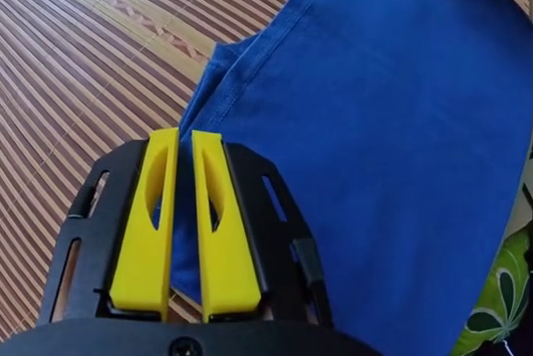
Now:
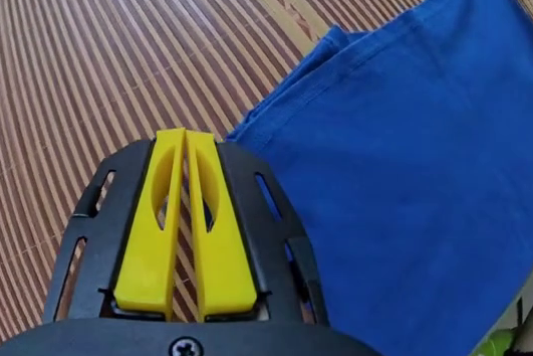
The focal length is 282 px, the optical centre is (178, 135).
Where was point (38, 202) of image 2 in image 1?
[0, 292]
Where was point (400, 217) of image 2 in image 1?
[336, 203]
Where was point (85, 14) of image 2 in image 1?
out of view
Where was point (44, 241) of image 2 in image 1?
[18, 326]
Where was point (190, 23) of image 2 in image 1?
[74, 84]
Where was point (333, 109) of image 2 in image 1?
[228, 122]
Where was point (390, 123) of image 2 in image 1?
[296, 112]
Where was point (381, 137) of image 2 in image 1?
[290, 131]
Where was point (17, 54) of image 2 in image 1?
out of view
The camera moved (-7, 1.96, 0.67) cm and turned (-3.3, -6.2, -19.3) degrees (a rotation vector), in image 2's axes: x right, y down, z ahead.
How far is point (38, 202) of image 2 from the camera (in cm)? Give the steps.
Match in image 1: (0, 292)
Lens distortion: too large to triangulate
Depth ≈ 28.6 cm
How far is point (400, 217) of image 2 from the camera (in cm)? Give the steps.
Match in image 1: (336, 203)
Lens distortion: too large to triangulate
Depth ≈ 21.6 cm
